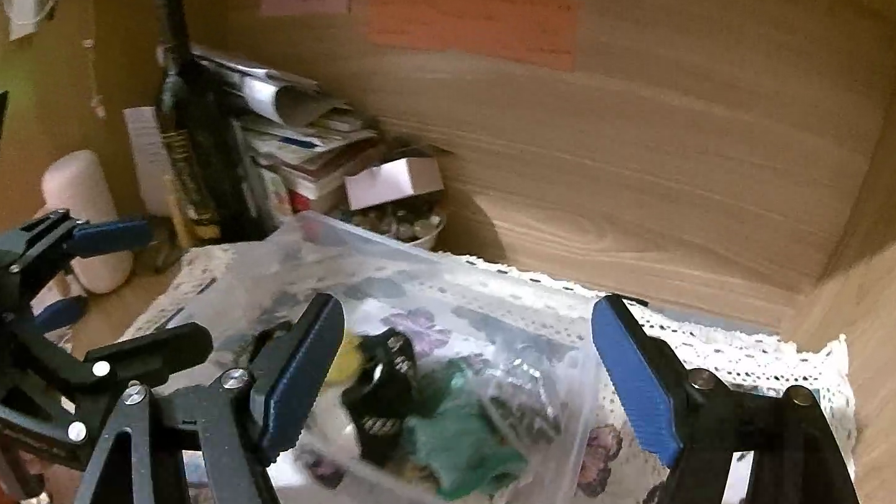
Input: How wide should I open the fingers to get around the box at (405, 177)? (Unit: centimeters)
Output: Just about 3.4 centimeters.
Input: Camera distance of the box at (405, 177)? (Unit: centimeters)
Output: I'd say 33.7 centimeters.
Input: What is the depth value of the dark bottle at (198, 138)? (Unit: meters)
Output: 0.275 meters, roughly.
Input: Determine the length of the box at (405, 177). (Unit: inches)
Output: It's about 3.6 inches long.
